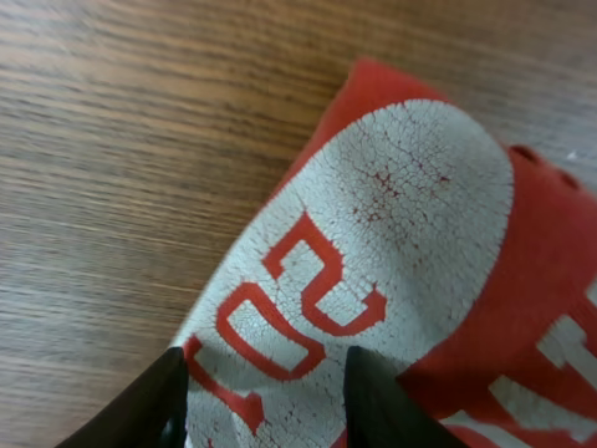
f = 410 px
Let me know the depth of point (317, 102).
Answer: approximately 11.1 centimeters
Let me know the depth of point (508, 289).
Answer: approximately 8.4 centimeters
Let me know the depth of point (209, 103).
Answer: approximately 10.8 centimeters
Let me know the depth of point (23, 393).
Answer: approximately 12.8 centimeters
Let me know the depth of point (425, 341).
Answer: approximately 8.8 centimeters
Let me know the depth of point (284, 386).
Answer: approximately 9.5 centimeters
